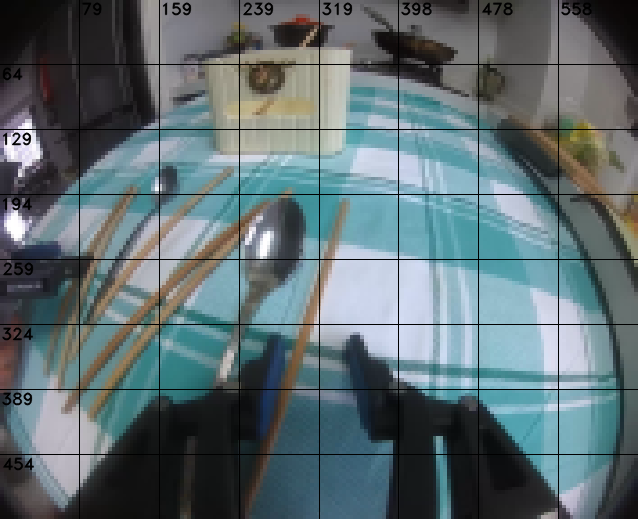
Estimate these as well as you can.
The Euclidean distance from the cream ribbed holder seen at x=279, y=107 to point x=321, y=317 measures 21 cm.
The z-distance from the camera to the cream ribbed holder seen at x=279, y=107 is 20 cm.
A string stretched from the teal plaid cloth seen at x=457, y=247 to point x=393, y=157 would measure 14 cm.
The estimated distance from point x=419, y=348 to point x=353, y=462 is 7 cm.
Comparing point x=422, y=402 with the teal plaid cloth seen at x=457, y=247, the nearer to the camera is point x=422, y=402.
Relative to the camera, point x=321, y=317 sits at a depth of 13 cm.
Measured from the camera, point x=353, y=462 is 9 cm away.
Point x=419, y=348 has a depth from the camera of 12 cm.
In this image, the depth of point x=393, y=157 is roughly 25 cm.
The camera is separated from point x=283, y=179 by 21 cm.
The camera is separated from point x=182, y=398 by 10 cm.
